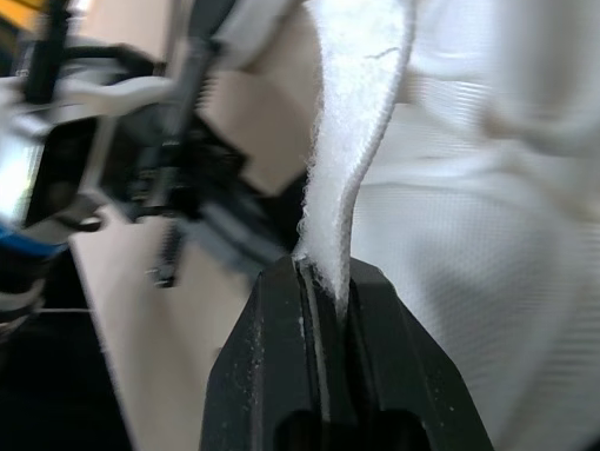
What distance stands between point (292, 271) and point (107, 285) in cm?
31.5

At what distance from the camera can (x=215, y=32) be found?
0.807 ft

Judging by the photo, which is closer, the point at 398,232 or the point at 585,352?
the point at 585,352

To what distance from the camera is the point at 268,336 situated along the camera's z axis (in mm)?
64

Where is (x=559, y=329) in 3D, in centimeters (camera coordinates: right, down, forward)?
(6.0, 2.4, 10.9)

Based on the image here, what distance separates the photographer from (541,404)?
109 millimetres

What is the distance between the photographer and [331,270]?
7.5cm

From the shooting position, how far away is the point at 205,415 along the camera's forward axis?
0.060 m

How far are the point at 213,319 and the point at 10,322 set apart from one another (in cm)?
14.1

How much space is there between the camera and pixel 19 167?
146mm

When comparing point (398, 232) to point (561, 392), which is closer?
point (561, 392)

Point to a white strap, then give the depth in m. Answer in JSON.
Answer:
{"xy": [364, 117], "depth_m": 0.068}

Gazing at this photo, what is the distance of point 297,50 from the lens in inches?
9.11

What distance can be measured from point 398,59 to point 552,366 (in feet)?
0.275

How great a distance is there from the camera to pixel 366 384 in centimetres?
6.1

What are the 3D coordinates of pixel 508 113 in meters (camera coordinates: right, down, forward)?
(0.058, -0.031, 0.132)

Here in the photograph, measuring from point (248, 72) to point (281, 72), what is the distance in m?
0.034

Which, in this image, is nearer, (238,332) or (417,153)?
(238,332)
